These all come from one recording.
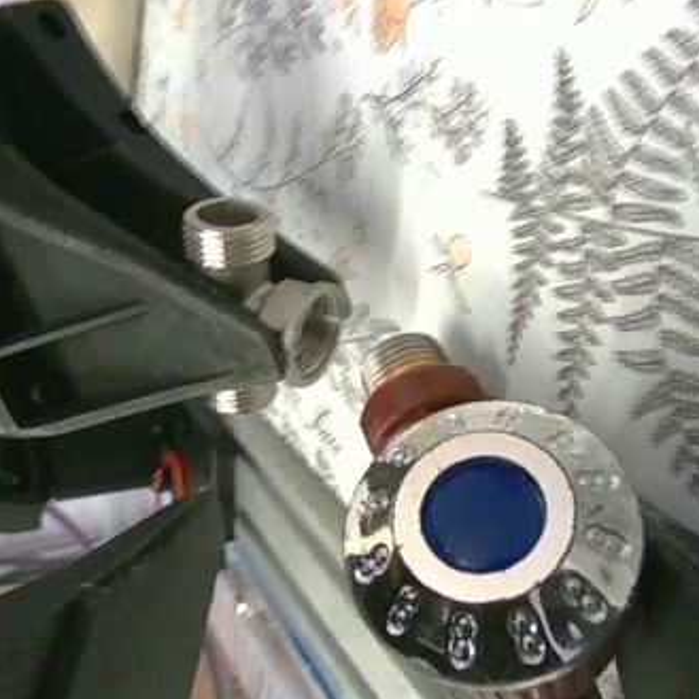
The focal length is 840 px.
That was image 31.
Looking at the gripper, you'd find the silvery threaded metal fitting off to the left in this shot.
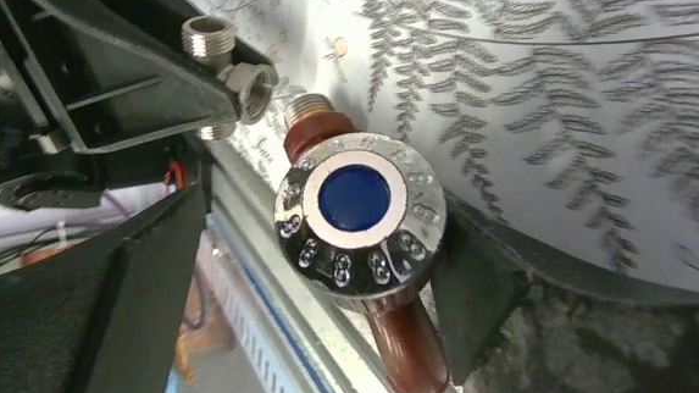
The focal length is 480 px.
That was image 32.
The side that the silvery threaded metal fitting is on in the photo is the left.
